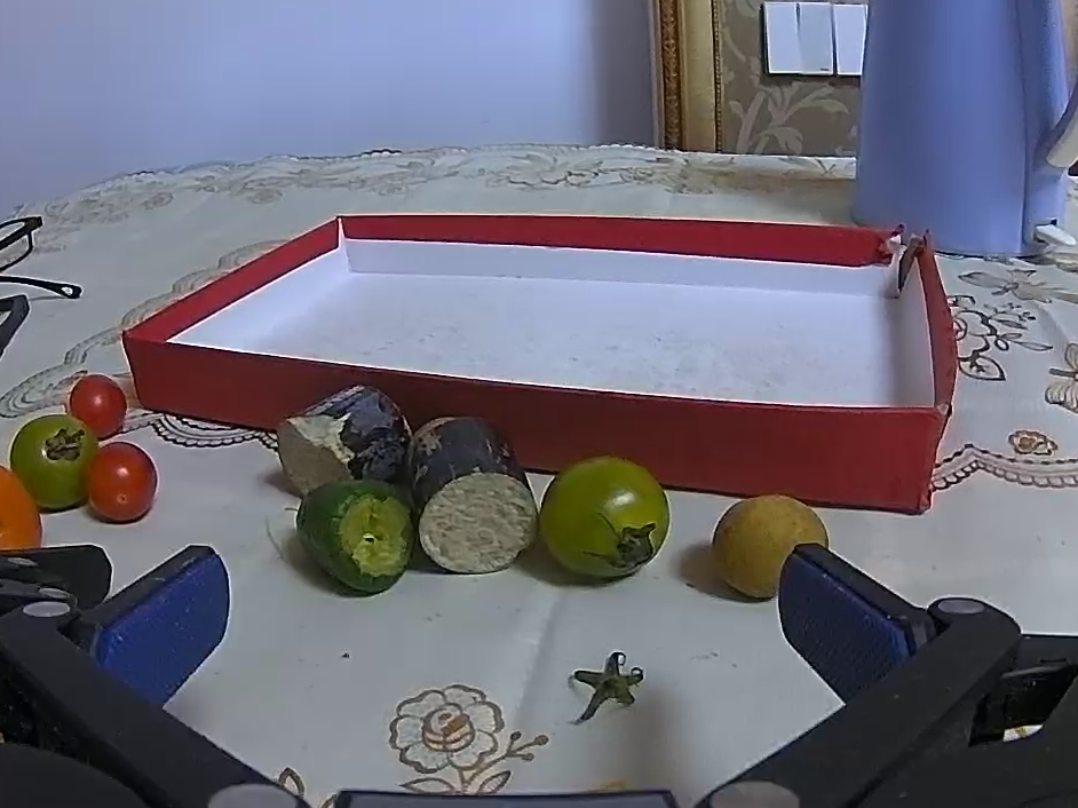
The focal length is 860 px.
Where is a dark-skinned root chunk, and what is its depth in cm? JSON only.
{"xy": [473, 504], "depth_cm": 23.1}
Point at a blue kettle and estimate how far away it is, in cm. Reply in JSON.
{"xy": [975, 126], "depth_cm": 44.2}
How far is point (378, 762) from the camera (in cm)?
17.5
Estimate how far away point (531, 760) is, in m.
0.173
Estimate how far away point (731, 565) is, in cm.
21.5
